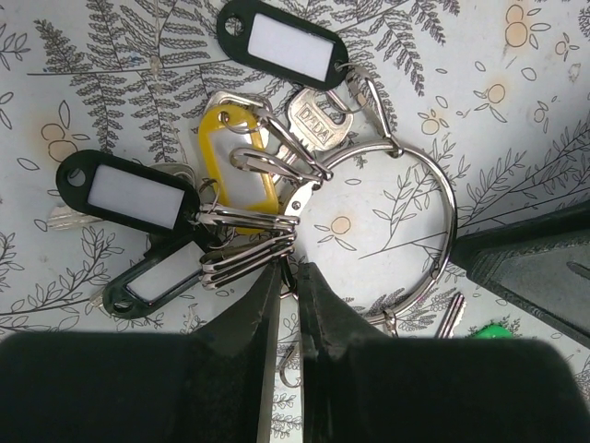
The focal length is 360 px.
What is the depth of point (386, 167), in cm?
15.1
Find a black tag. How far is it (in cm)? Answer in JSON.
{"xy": [234, 36], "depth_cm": 12.2}
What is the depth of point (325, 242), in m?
0.15
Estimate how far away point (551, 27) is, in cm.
15.1
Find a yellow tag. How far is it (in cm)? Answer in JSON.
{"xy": [244, 189], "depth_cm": 13.3}
